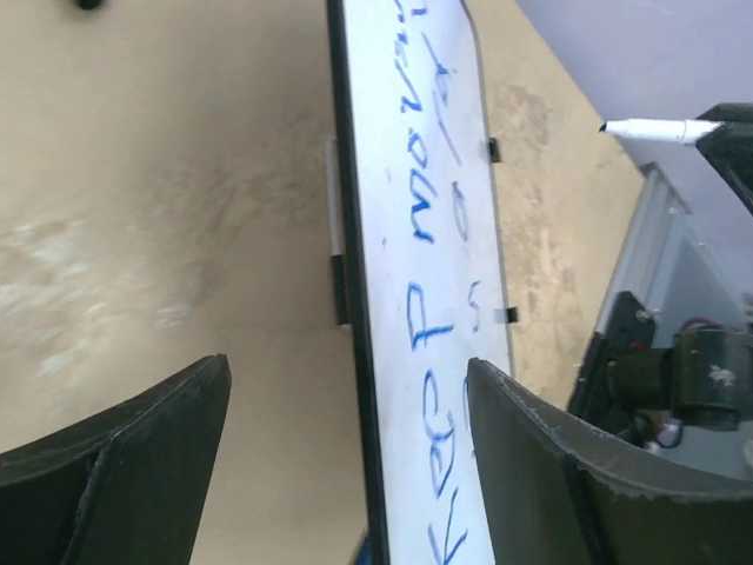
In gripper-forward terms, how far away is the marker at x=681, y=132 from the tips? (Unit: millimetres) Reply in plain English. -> The marker at x=681, y=132 lies ahead of the gripper tips, along the gripper axis, by 96 mm.
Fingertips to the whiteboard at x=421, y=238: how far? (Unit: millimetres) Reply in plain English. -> The gap from the gripper tips to the whiteboard is around 104 mm.
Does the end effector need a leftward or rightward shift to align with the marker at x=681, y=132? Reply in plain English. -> In this image, the marker at x=681, y=132 sits on the gripper's right.
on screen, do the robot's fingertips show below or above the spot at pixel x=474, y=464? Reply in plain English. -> The robot's fingertips appear above the spot at pixel x=474, y=464 in the photo.
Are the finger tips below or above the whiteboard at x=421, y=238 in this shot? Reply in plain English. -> In the shot, the finger tips are below the whiteboard at x=421, y=238.
